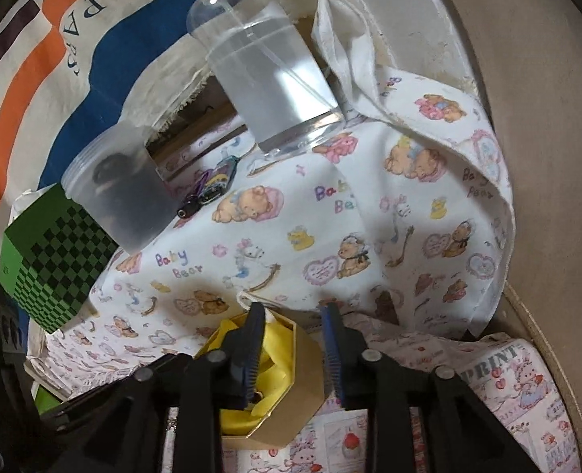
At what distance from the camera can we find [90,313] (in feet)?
0.715

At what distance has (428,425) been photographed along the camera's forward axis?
0.048m

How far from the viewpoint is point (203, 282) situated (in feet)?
0.606

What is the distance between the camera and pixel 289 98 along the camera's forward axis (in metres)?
0.165

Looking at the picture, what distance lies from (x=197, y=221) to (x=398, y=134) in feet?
0.479

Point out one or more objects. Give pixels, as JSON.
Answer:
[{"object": "beige wall", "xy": [537, 135]}]

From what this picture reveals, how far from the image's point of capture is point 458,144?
10.6 centimetres

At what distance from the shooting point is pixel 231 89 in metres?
0.161

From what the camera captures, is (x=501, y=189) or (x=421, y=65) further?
(x=421, y=65)

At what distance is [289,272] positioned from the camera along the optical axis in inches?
7.13

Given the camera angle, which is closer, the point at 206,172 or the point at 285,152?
the point at 285,152

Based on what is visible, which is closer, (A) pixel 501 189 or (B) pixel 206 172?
(A) pixel 501 189

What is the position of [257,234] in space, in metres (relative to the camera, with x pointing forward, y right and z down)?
(0.163, -0.023, -0.001)

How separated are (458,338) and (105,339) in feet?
1.552

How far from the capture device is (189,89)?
174 mm

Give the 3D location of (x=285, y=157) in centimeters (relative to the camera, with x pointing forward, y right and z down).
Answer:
(15.8, -0.4, -5.3)

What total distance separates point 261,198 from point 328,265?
7.4 cm

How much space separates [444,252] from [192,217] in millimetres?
208
